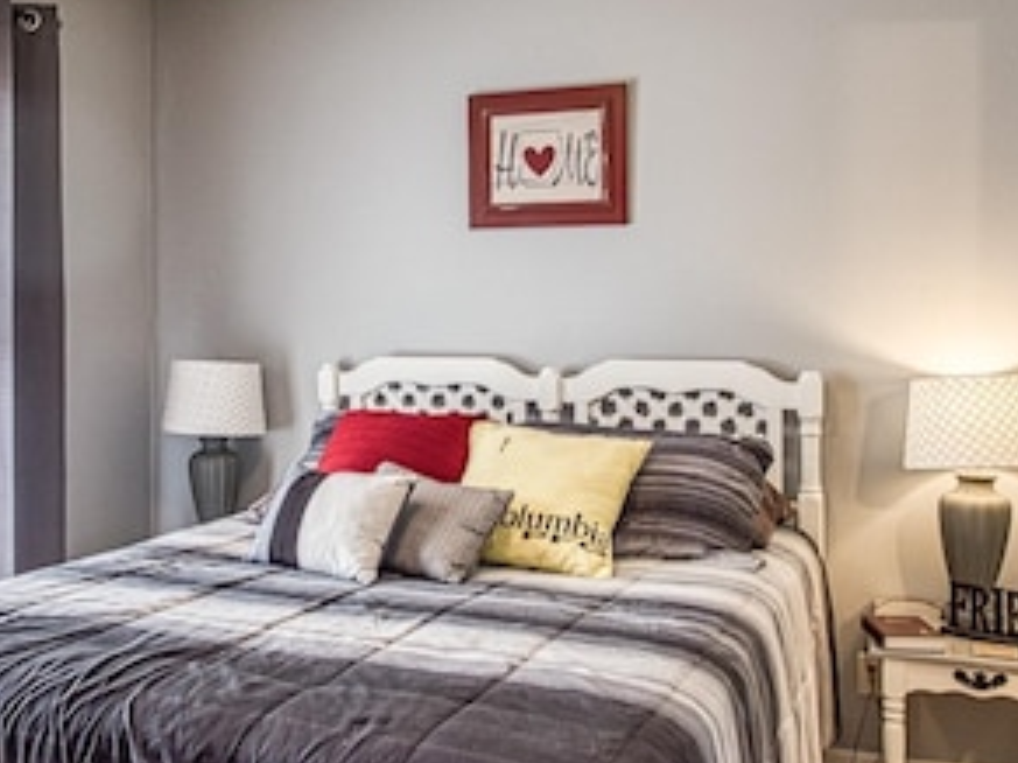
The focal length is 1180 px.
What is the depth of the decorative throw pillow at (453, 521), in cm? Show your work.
Endpoints: (382, 571), (507, 492)
Physical span: about 35.5 cm
Apparent span = sqrt((507 - 382)^2 + (571 - 492)^2) = 148 px
Distance from the camera = focal length * physical span / apparent span = 1180 * 35.5 / 148 = 283.0 cm
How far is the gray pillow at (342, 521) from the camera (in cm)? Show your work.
Endpoints: (269, 504), (392, 532)
Physical span: about 30.7 cm
Apparent span = sqrt((392 - 269)^2 + (532 - 504)^2) = 126 px
Distance from the camera = focal length * physical span / apparent span = 1180 * 30.7 / 126 = 287.5 cm
